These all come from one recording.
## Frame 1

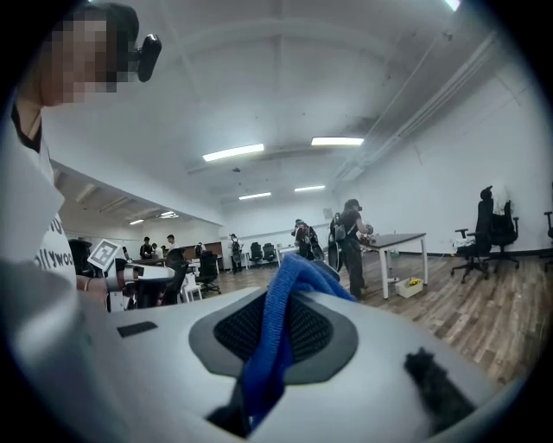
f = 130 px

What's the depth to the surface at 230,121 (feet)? 7.8
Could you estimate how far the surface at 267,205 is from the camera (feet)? 20.4
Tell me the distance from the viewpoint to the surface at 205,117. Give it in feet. 6.8
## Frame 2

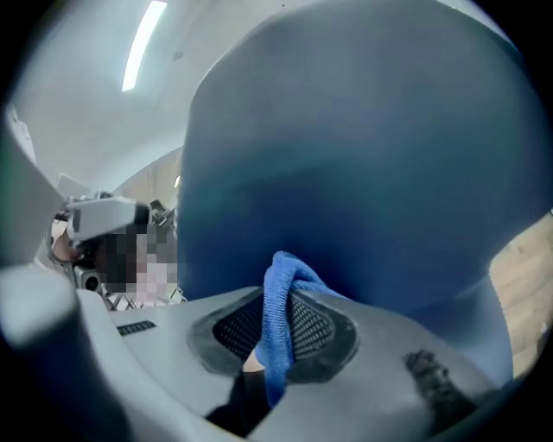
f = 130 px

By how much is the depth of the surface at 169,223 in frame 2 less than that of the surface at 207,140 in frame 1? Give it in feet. 5.3
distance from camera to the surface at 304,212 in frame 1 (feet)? 20.5
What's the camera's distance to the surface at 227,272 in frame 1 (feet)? 17.0
